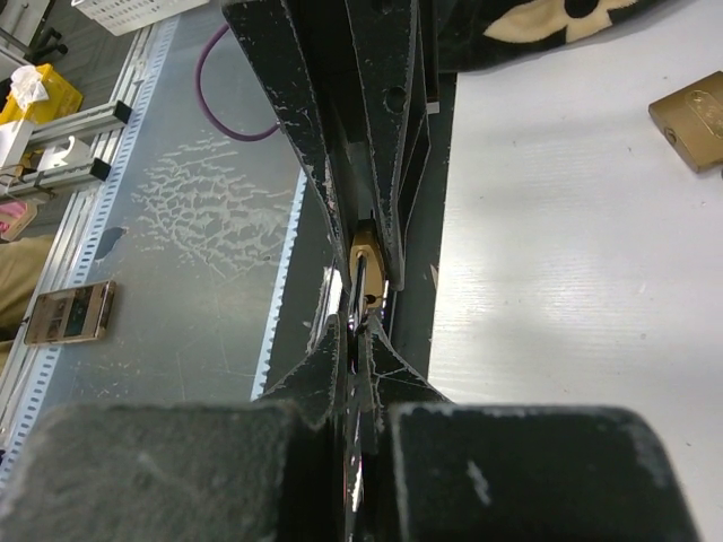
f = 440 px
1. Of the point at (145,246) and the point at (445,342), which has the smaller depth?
The point at (445,342).
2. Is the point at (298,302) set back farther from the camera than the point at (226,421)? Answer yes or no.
Yes.
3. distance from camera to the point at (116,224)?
62.3 centimeters.
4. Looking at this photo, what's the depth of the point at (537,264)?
34.8 centimeters.
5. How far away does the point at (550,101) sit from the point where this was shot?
39.1 centimeters.
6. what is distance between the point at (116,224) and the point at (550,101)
57.3 centimeters.
